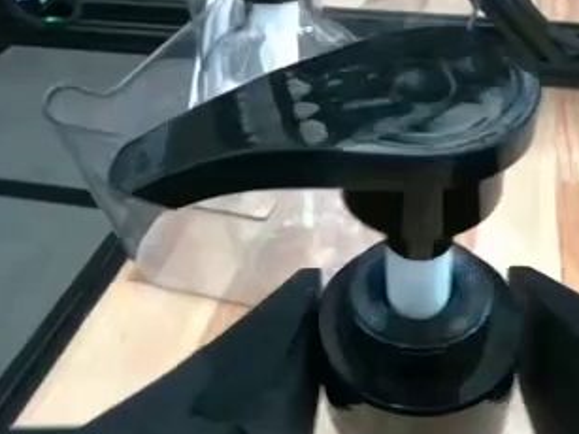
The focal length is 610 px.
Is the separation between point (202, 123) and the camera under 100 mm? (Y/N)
Y
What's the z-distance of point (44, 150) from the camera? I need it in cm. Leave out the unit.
192.0
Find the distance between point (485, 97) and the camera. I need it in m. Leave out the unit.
0.070
